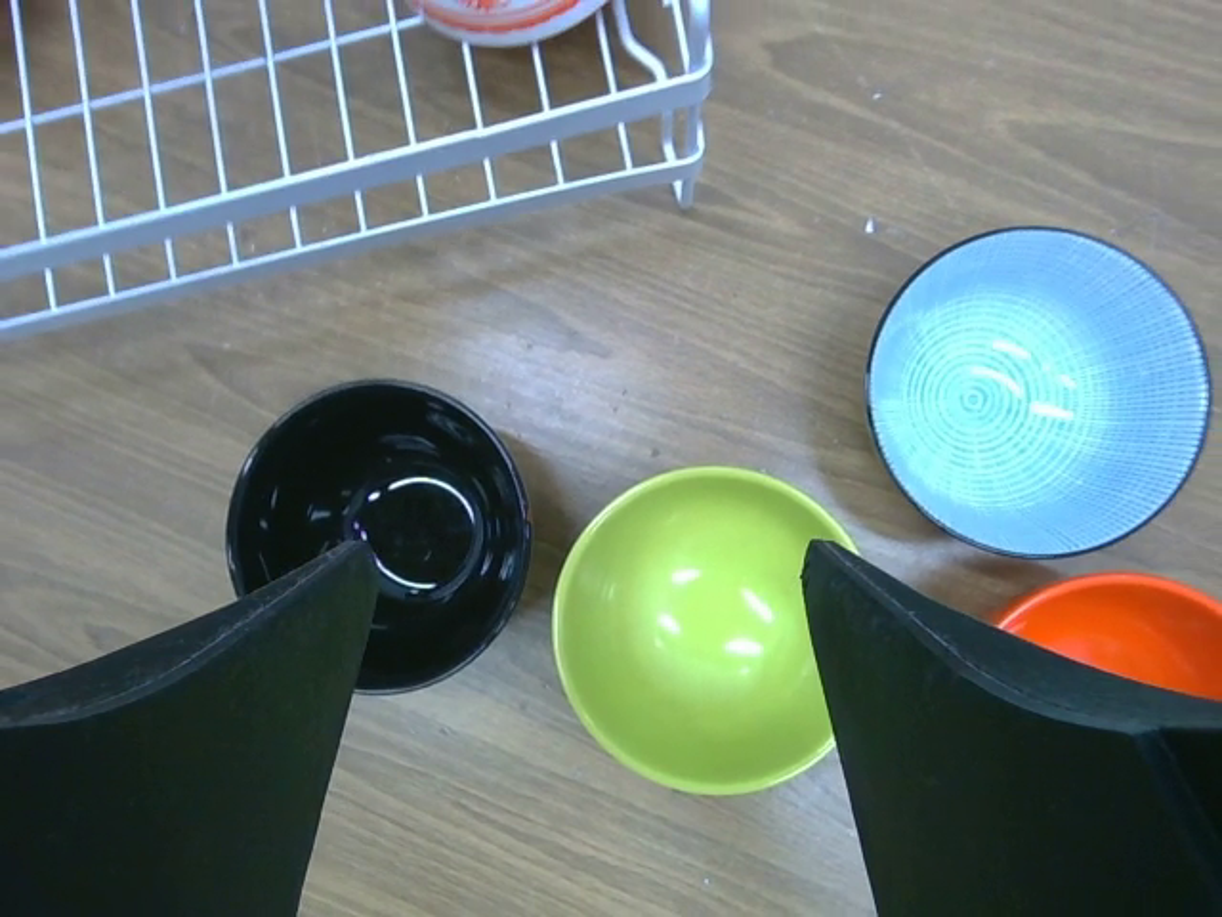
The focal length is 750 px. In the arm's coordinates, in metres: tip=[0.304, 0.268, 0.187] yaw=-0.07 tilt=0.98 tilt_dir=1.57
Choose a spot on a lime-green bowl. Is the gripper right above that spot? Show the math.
Lime-green bowl: at (680, 639)
Going straight down, the gripper lands at: (634, 551)
Gap right in the picture ≈ 0.016 m
Gap up in the picture ≈ -0.034 m
Picture right, in the arm's axes = (cos(yaw), sin(yaw)) = (cos(-0.07), sin(-0.07)) = (0.998, -0.070)
Picture up, in the arm's axes = (-sin(yaw), cos(yaw)) = (0.070, 0.998)
Move = gap right × picture right + gap up × picture up = 0.016 × (0.998, -0.070) + (-0.034) × (0.070, 0.998) = (0.014, -0.035) m
New position = tip + move = (0.304, 0.268) + (0.014, -0.035) = (0.318, 0.233) m
Distance to move = √(0.014² + (-0.035)²) = 0.038 m
Lined up (within 0.02 m)? 0.038 ≥ 0.02, so no
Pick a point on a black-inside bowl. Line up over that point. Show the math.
Black-inside bowl: at (392, 467)
Going straight down, the gripper lands at: (634, 551)
Gap right in the picture ≈ -0.103 m
Gap up in the picture ≈ 0.035 m
Picture right, in the arm's axes = (cos(yaw), sin(yaw)) = (cos(-0.07), sin(-0.07)) = (0.998, -0.070)
Picture up, in the arm's axes = (-sin(yaw), cos(yaw)) = (0.070, 0.998)
Move = gap right × picture right + gap up × picture up = -0.103 × (0.998, -0.070) + 0.035 × (0.070, 0.998) = (-0.100, 0.042) m
New position = tip + move = (0.304, 0.268) + (-0.100, 0.042) = (0.204, 0.310) m
Distance to move = √((-0.100)² + 0.042²) = 0.108 m
Lined up to begin with (within 0.02 m)? 0.108 ≥ 0.02, so no
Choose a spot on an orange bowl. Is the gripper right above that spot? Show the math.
Orange bowl: at (1135, 625)
Going straight down, the gripper lands at: (634, 551)
Gap right in the picture ≈ 0.180 m
Gap up in the picture ≈ -0.028 m
Picture right, in the arm's axes = (cos(yaw), sin(yaw)) = (cos(-0.07), sin(-0.07)) = (0.998, -0.070)
Picture up, in the arm's axes = (-sin(yaw), cos(yaw)) = (0.070, 0.998)
Move = gap right × picture right + gap up × picture up = 0.180 × (0.998, -0.070) + (-0.028) × (0.070, 0.998) = (0.178, -0.041) m
New position = tip + move = (0.304, 0.268) + (0.178, -0.041) = (0.482, 0.227) m
Distance to move = √(0.178² + (-0.041)²) = 0.183 m
Lined up (within 0.02 m)? 0.183 ≥ 0.02, so no
